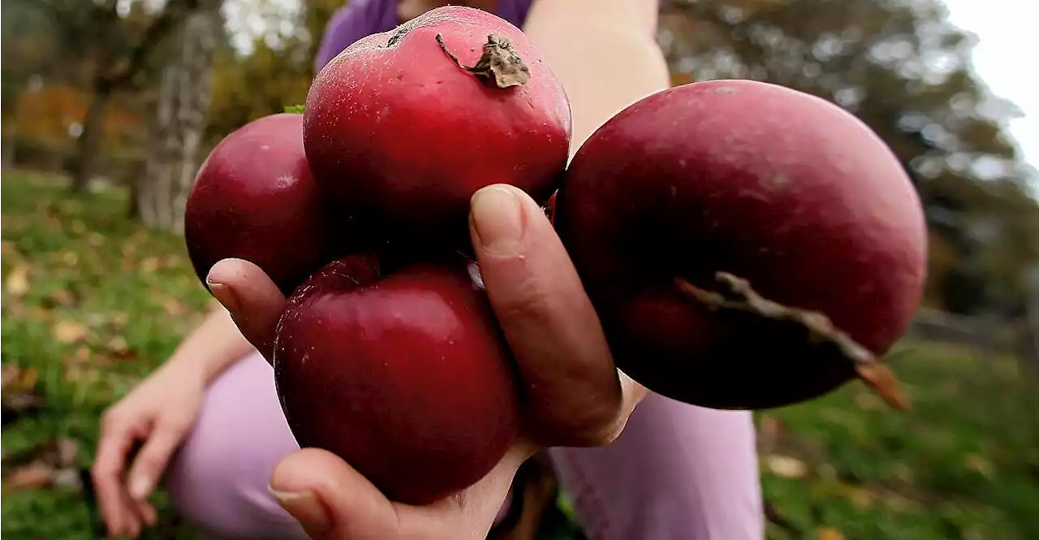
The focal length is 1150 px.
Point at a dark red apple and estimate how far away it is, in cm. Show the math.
Pixel: (745, 245)
Endpoints: (571, 174), (913, 311)
Size in pixels = √((913 - 571)² + (311 - 174)²) = 368 px
True size ≈ 7.5 cm
Depth = focal length · true size / size in pixels = 1150 · 7.5 / 368 = 23.4 cm
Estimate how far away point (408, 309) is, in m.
0.24
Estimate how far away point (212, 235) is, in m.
0.28
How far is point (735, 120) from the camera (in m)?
0.23
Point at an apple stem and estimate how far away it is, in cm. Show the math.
Pixel: (805, 322)
Endpoints: (676, 278), (907, 401)
Size in pixels = √((907 - 676)² + (401 - 278)²) = 262 px
True size ≈ 5.2 cm
Depth = focal length · true size / size in pixels = 1150 · 5.2 / 262 = 22.8 cm
